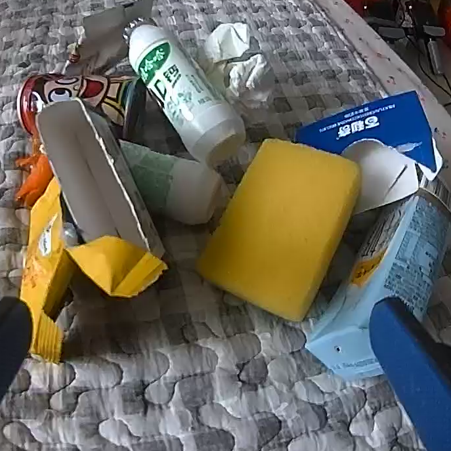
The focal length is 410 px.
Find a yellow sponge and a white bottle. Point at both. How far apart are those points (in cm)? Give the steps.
Yellow sponge: at (272, 245), depth ≈ 19.5 cm
White bottle: at (210, 129), depth ≈ 22.9 cm
Gap across the image ≈ 6.8 cm
Depth gap = 22.9 − 19.5 = 3.4 cm
Straight-line distance = √(gap across the image² + depth gap²) = √(6.8² + 3.4²) = 7.6 cm
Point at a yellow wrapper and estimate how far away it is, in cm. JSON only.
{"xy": [46, 236], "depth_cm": 18.6}
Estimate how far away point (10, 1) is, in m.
0.430
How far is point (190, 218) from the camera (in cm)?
23.3
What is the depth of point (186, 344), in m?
0.202
